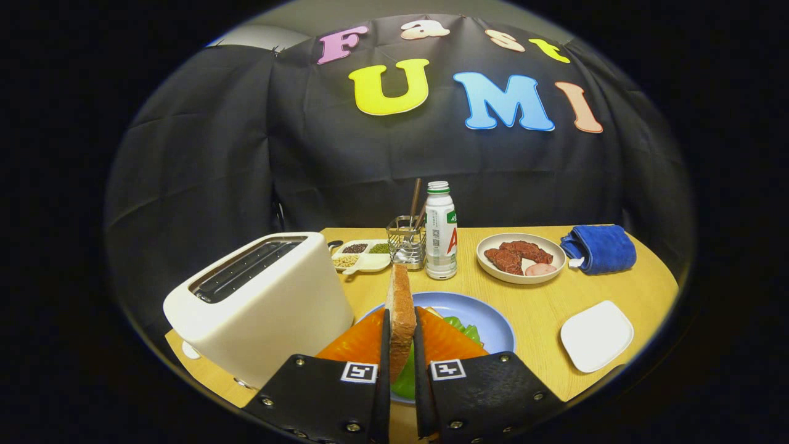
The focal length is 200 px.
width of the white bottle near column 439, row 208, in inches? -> 2.1 in
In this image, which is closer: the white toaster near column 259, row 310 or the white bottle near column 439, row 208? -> The white toaster
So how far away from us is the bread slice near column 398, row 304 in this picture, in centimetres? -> 12.4 cm
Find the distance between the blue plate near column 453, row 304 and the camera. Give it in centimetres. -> 26.3 cm
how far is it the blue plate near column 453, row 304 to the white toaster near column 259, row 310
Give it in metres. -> 0.250 m
